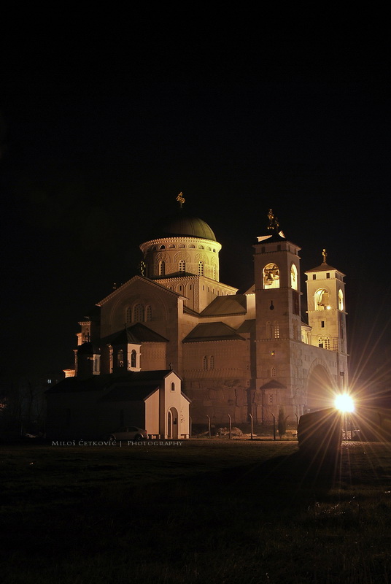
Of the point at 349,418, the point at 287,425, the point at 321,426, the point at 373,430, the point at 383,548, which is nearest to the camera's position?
the point at 383,548

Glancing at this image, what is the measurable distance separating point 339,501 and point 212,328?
161 ft

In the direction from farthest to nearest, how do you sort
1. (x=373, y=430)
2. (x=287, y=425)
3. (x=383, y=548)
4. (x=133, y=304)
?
(x=133, y=304)
(x=287, y=425)
(x=373, y=430)
(x=383, y=548)

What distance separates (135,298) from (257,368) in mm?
13072

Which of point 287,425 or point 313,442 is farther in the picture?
point 287,425

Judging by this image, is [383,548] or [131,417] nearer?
[383,548]

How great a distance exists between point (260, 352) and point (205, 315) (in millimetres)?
8433

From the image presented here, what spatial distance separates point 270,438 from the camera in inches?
1805

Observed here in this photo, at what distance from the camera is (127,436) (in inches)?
1703

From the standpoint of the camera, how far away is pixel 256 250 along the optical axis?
63.3 meters

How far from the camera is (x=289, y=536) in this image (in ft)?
37.1

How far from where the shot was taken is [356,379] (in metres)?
79.1

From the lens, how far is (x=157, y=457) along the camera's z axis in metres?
26.4

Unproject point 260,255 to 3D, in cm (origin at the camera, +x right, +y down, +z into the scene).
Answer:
(530, -303, 6281)

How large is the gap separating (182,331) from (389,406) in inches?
1186

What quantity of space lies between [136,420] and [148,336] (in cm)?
1734

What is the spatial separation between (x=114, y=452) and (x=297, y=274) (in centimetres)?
3689

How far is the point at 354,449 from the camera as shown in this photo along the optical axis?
29.5m

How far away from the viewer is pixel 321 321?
72.2 metres

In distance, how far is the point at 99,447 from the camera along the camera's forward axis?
34875 millimetres

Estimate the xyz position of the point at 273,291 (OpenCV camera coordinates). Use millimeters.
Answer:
(6258, -29, 61000)

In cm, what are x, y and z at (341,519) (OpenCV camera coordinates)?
(241, 376, 1264)

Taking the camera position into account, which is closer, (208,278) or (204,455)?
(204,455)
